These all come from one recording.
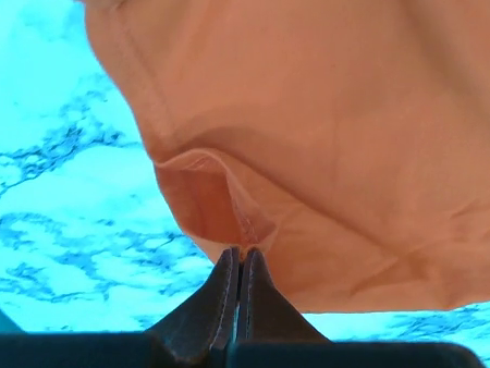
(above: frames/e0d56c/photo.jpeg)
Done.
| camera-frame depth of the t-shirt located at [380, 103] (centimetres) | 16.9 |
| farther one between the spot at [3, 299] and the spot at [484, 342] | spot at [3, 299] |
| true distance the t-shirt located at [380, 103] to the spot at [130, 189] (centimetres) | 13.2 |
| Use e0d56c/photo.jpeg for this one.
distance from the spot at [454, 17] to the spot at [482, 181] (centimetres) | 7.4 |
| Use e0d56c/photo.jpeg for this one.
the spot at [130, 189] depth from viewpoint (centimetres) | 22.6 |
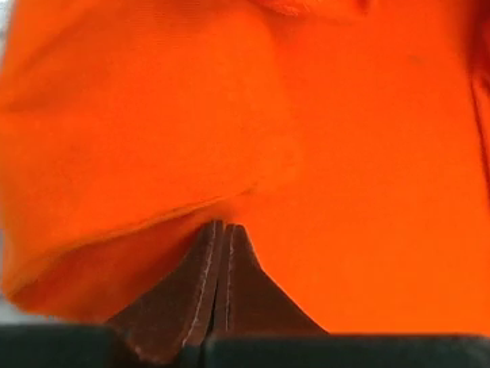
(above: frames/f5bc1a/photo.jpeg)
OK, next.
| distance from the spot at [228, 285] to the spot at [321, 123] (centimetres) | 8.1 |
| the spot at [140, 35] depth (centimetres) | 13.4 |
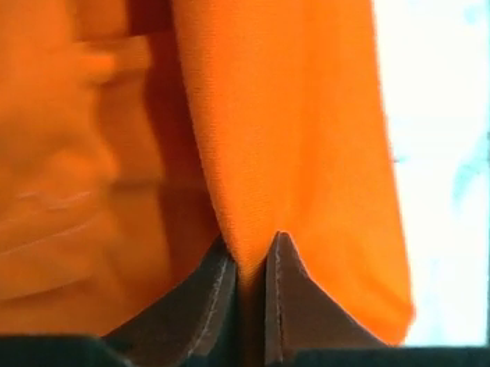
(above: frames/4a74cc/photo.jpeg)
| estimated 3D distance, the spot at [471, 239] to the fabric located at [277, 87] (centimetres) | 16.3 |
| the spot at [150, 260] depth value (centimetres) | 14.1 |
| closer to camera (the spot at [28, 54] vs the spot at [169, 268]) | spot at [28, 54] |
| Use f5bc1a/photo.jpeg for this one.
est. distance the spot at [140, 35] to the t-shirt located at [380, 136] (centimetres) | 8.8 |
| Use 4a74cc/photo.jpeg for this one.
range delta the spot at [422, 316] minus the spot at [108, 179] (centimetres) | 10.2 |
